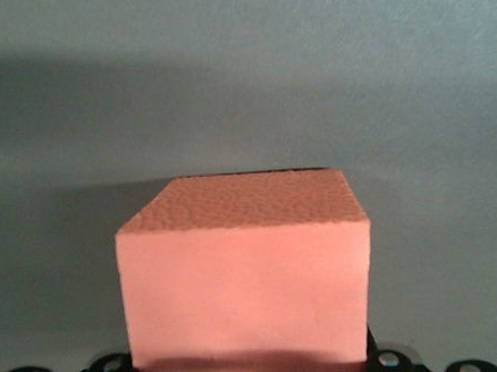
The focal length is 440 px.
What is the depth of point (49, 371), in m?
0.109
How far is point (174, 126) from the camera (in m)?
0.156
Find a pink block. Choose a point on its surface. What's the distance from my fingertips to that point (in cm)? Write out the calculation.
Where the fingertips would meet: pixel (262, 315), depth: about 16.4 cm
Pink block: pixel (244, 268), depth: about 10.5 cm
Forward = object depth - fingertip depth = 10.5 - 16.4 = -5.9 cm
Right of the fingertips: about 0.0 cm
Down from the fingertips: about -3.3 cm
Total distance = sqrt(forward^2 + right^2 + down^2) = sqrt((-5.9)^2 + 0.0^2 + (-3.3)^2) = 6.8 cm
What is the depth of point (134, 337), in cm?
10.8
